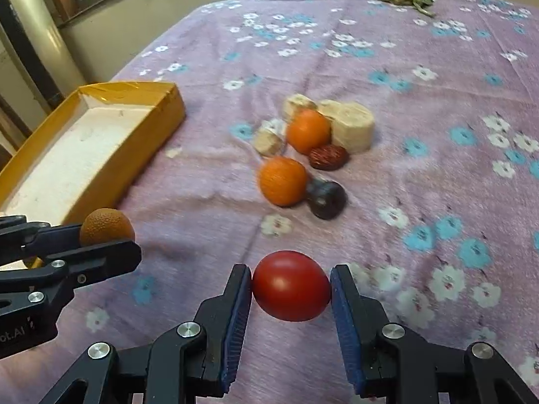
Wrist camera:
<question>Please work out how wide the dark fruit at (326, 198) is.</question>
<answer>It measures about 27 mm.</answer>
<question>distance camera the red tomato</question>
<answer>Depth: 108 mm.</answer>
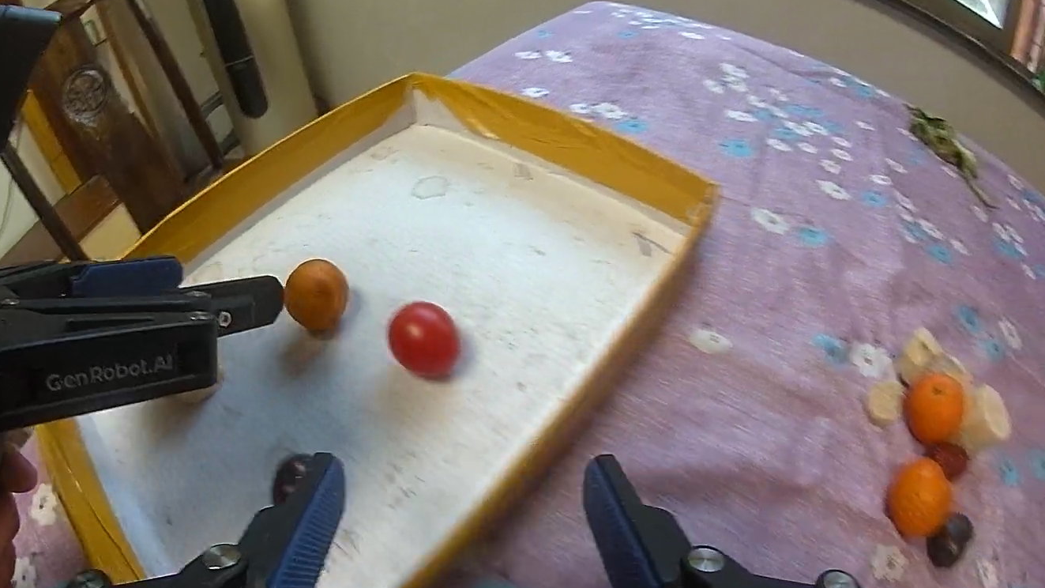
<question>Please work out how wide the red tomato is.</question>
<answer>It measures about 29 mm.</answer>
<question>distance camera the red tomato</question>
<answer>Depth: 198 mm.</answer>
